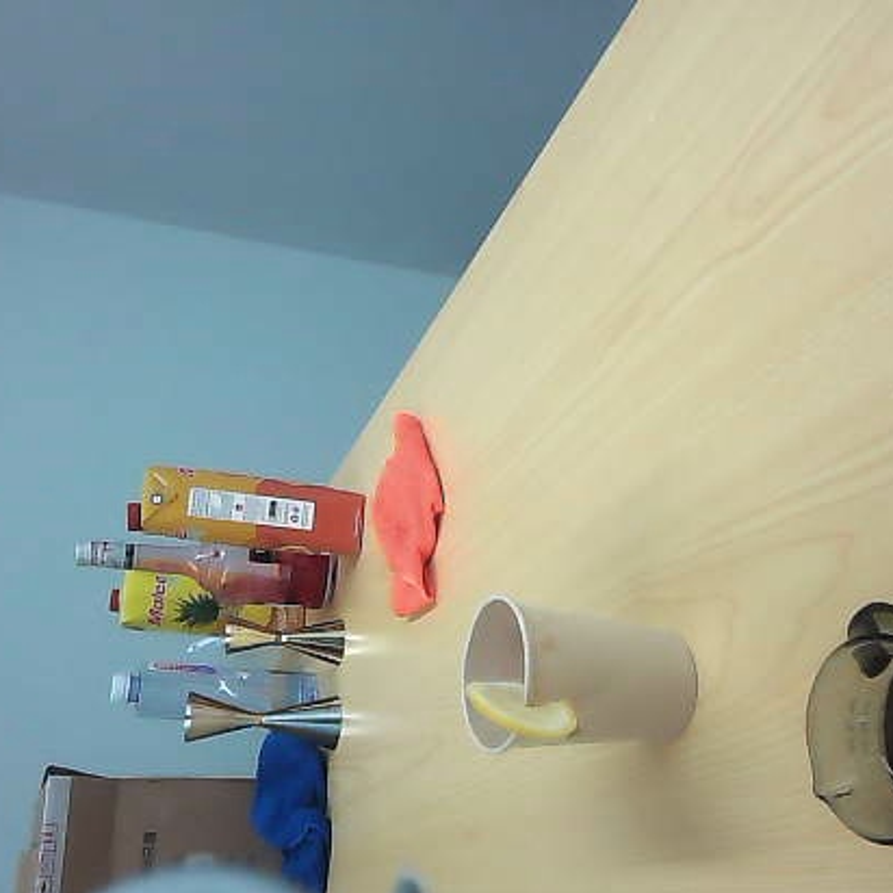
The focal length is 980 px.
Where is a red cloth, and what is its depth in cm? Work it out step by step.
Location: (408, 503)
Edges: (408, 415), (408, 614)
Span in the image = 614 - 415 = 199 px
Actual span ~ 18.6 cm
Depth = focal length * actual span / span in the image = 980 * 18.6 / 199 = 91.6 cm
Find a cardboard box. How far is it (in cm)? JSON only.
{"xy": [105, 829], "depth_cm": 116.8}
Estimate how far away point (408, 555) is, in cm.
84.9
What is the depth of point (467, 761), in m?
0.724
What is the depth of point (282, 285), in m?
2.640
